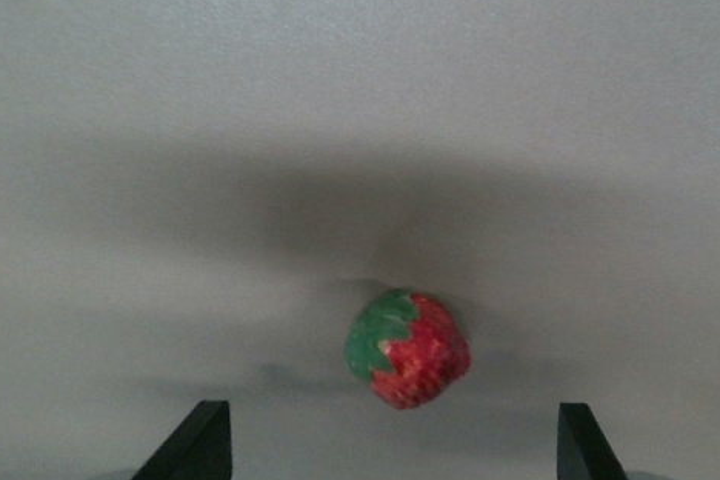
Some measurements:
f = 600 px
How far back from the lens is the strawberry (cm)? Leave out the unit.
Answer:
15.5
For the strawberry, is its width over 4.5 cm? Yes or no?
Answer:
no
